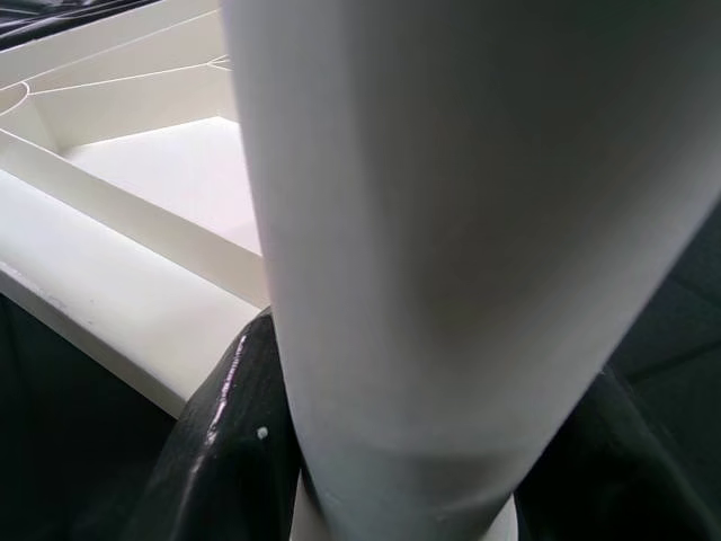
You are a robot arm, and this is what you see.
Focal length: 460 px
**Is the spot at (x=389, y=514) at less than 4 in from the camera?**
Yes.

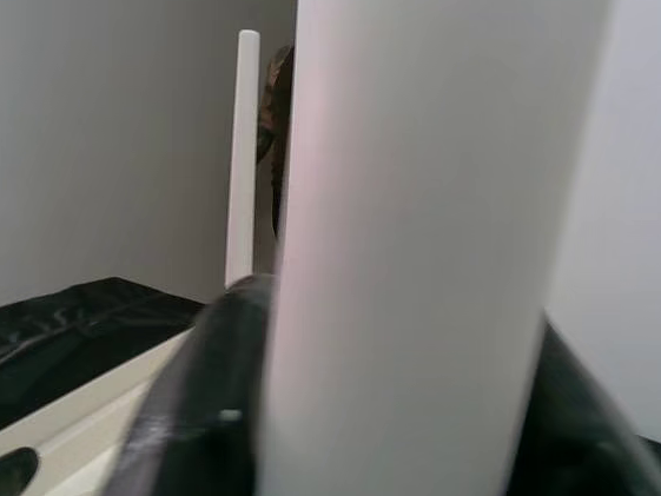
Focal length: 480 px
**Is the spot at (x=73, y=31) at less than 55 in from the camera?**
Yes.

